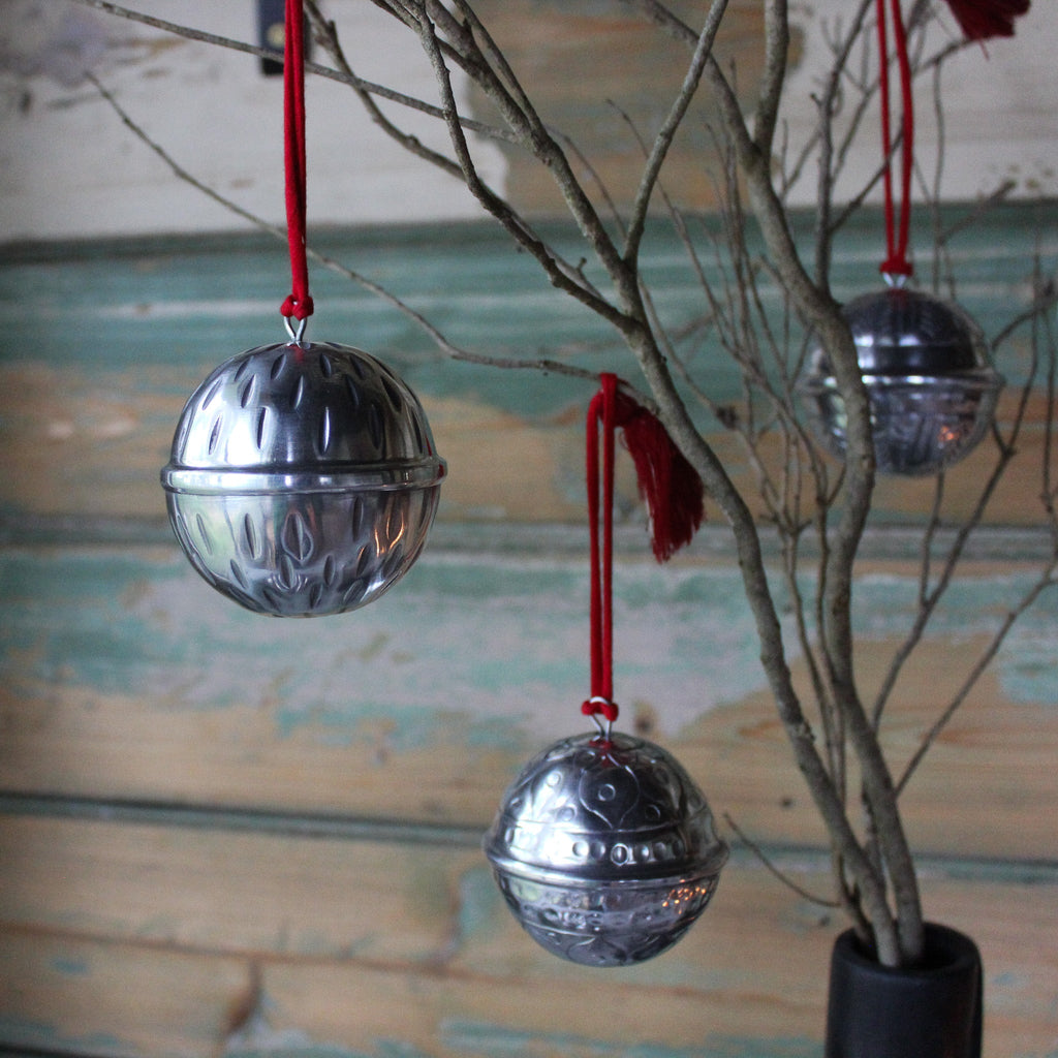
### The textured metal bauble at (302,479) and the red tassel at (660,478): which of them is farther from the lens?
red tassel

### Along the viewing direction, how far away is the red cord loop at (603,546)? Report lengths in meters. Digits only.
0.501

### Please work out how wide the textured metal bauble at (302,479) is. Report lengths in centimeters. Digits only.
6.7

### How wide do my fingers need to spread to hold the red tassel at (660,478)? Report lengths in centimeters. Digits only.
1.5

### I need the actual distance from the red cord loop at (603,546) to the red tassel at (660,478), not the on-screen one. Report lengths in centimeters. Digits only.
3.8

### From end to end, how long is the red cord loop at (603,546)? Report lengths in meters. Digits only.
0.096

